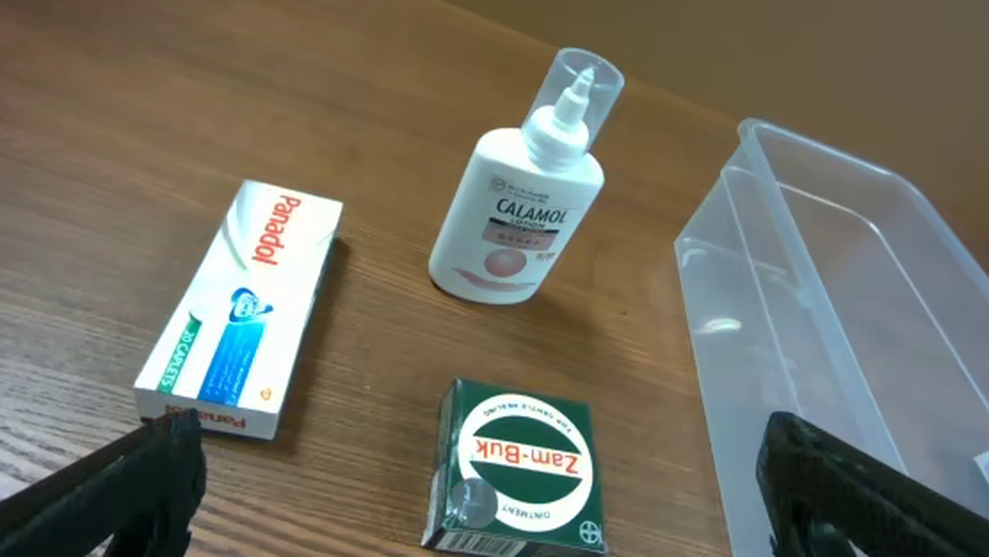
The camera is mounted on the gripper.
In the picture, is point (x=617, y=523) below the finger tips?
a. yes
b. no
a
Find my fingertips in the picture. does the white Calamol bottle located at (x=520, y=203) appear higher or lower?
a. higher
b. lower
a
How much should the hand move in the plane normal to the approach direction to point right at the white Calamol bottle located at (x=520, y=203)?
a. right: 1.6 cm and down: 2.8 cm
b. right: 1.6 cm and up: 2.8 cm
a
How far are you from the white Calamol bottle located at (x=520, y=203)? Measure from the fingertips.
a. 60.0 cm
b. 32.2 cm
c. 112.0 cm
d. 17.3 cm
d
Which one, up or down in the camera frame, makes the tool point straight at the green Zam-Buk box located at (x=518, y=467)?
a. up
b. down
b
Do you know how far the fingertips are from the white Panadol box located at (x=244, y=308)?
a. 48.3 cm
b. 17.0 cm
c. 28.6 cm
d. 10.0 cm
b
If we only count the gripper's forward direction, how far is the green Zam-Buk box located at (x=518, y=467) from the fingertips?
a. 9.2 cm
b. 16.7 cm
a
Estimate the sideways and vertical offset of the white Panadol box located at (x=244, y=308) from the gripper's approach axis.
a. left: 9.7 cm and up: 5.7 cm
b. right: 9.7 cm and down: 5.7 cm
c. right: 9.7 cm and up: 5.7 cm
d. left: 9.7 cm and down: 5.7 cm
d
